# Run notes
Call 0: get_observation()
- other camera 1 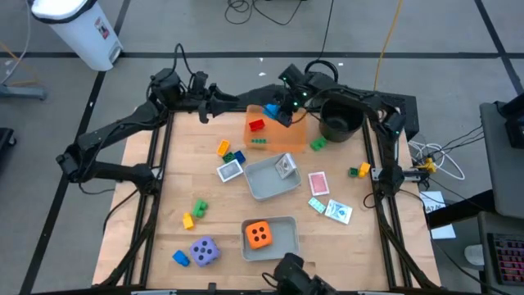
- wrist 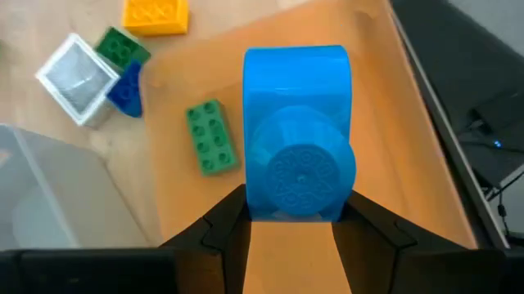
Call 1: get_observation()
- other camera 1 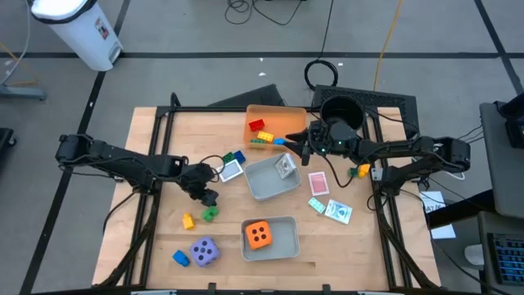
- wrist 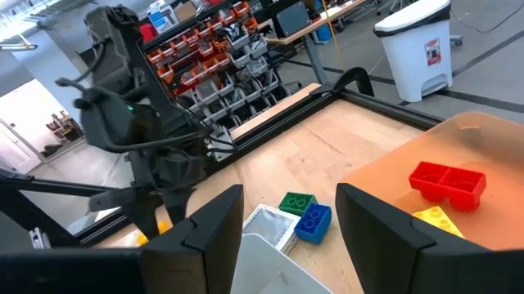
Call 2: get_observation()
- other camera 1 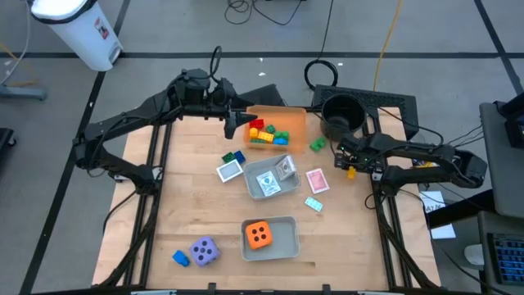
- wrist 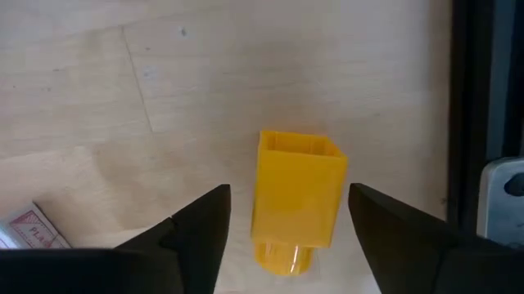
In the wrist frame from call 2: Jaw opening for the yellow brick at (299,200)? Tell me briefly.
0.029 meters wide.

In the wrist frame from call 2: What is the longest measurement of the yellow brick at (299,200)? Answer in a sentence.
It's about 0.056 meters long.

